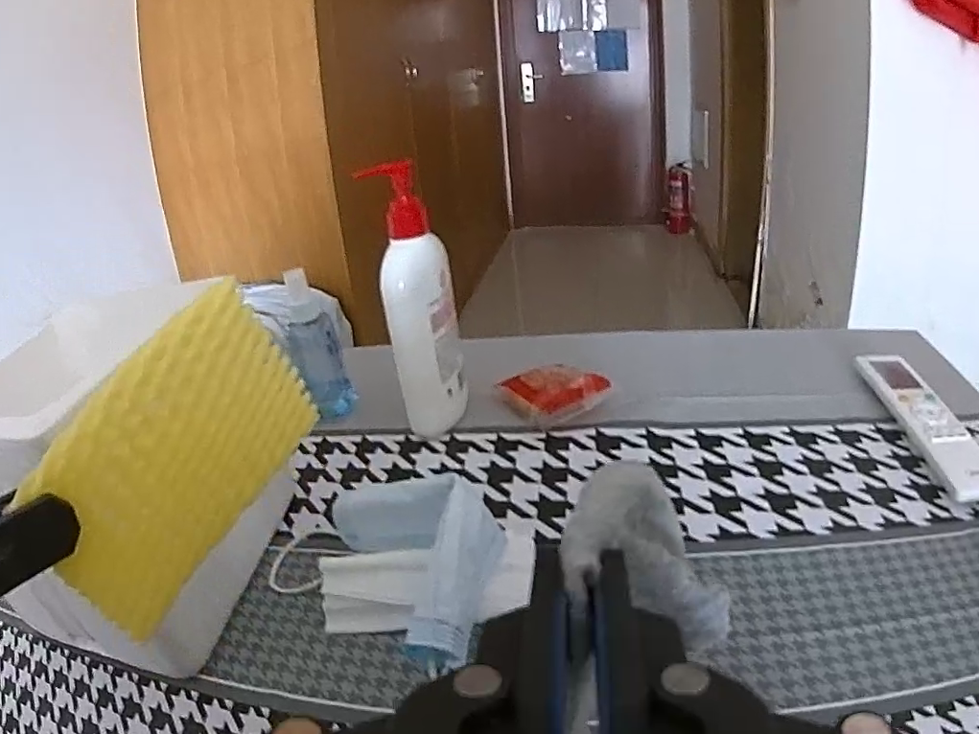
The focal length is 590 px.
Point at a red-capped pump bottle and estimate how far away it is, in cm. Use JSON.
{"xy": [424, 329], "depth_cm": 38.7}
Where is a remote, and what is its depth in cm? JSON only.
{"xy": [927, 424], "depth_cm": 37.4}
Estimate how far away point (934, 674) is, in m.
0.230
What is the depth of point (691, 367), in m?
0.503
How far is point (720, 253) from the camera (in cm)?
283.4
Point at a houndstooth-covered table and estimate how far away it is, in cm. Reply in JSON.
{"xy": [851, 633], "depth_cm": 25.9}
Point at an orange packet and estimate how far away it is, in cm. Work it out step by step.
Pixel: (553, 391)
Edges: (509, 407), (604, 375)
Apparent span = sqrt((604 - 509)^2 + (407 - 375)^2) = 100 px
True span: about 7.5 cm
Distance from the camera = focal length * true span / apparent span = 590 * 7.5 / 100 = 44.2 cm
